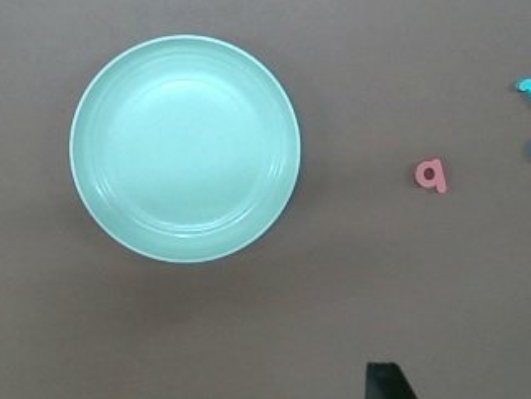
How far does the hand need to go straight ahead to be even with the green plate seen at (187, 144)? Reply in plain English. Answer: The along-axis distance from the fingertips to the green plate seen at (187, 144) works out to 40.8 centimetres.
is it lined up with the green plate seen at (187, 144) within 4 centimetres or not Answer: yes
